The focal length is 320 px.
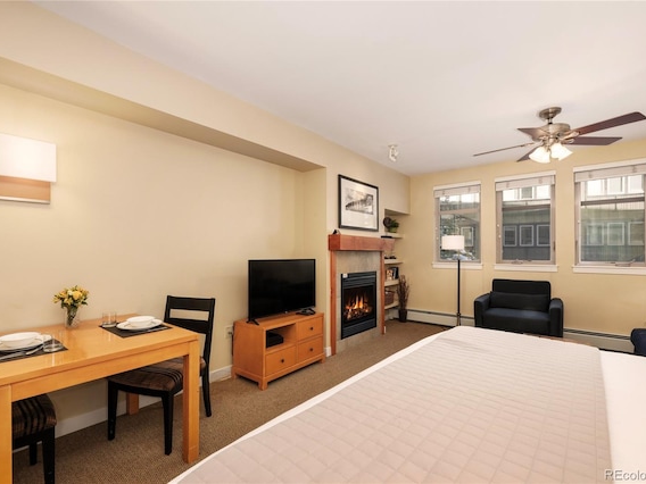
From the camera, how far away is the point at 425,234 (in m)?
5.76

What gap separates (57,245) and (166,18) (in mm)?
1686

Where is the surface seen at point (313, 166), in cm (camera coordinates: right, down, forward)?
(-12, -92, 387)

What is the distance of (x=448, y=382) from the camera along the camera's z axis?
150cm

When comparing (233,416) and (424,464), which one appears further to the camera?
(233,416)

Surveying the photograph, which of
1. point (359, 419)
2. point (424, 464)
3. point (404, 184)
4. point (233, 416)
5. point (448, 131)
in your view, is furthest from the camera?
point (404, 184)

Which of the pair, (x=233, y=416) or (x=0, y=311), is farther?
(x=233, y=416)

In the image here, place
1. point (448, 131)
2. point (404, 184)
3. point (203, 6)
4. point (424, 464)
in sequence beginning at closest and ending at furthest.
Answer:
point (424, 464), point (203, 6), point (448, 131), point (404, 184)

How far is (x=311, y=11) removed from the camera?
73.6 inches

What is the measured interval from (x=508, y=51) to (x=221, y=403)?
348 centimetres

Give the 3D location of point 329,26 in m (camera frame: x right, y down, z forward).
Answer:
(0.04, -1.35, 2.00)

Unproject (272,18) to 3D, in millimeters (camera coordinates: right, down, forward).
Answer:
(-309, -1353, 1924)

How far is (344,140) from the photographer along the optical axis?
13.1ft

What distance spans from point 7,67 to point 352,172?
11.2 ft

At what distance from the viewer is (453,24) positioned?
78.2 inches

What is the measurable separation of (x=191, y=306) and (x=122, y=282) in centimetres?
59

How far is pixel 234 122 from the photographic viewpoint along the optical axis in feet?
9.40

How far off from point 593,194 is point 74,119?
5847 millimetres

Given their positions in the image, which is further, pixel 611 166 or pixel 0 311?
pixel 611 166

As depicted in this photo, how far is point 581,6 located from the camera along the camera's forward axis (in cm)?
185

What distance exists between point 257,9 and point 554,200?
4665 mm

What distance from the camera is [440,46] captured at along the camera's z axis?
7.18 feet

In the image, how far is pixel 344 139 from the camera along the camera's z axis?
12.9 feet
